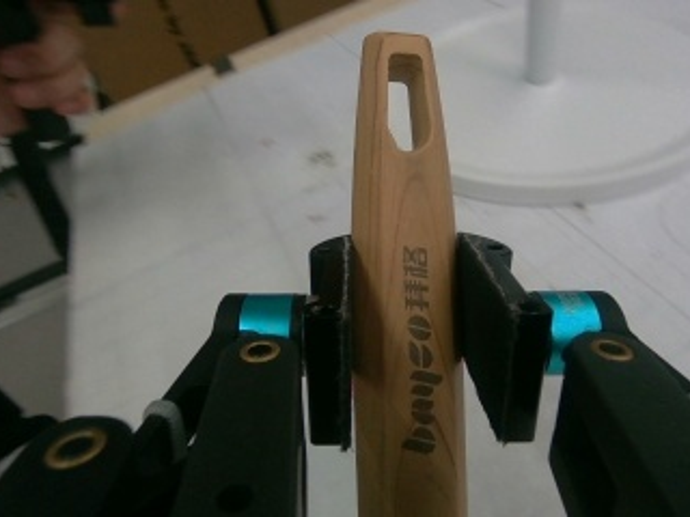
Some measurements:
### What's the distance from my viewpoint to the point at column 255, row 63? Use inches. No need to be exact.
18 inches

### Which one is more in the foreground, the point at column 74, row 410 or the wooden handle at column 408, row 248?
The wooden handle at column 408, row 248

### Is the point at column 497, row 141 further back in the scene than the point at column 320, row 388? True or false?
True

